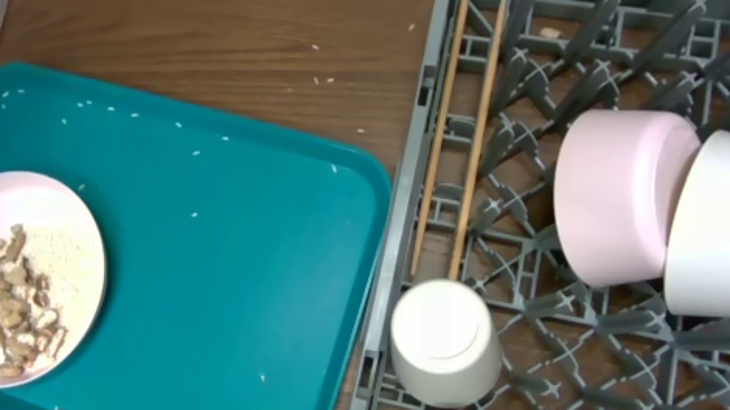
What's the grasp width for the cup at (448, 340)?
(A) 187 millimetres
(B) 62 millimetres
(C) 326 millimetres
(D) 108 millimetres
(B)
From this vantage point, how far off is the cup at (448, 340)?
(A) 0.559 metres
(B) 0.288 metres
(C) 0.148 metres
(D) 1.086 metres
(B)
